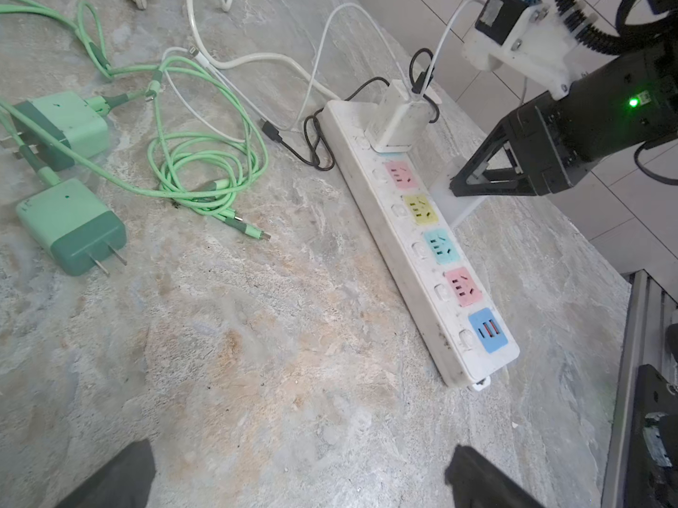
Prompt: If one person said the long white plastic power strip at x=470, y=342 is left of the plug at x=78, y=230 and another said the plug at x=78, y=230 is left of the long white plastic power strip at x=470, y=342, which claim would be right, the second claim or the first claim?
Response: the second claim

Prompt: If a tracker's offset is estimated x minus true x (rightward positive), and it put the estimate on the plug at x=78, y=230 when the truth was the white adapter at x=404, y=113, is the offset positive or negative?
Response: negative

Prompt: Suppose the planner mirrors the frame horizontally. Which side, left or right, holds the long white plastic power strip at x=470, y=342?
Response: left

